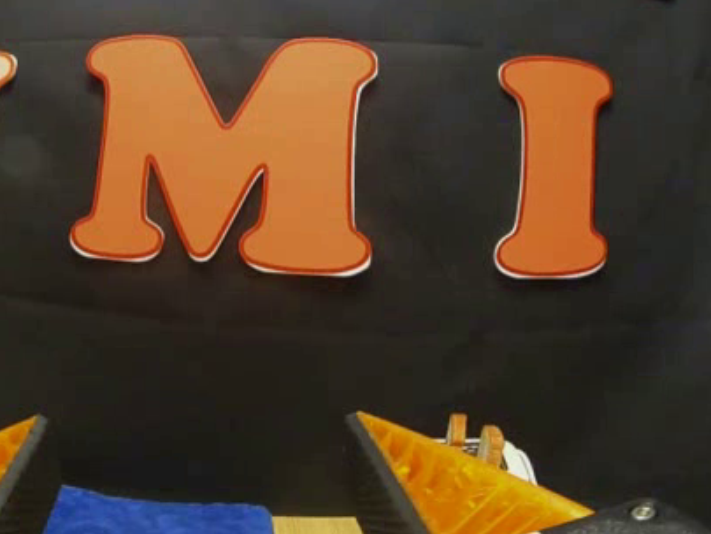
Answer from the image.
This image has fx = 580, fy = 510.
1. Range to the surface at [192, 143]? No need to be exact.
629 millimeters
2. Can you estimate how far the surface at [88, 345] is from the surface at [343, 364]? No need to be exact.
314 millimeters
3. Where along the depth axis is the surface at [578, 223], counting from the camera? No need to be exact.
658 millimeters
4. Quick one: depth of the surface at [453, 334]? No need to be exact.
668 millimeters
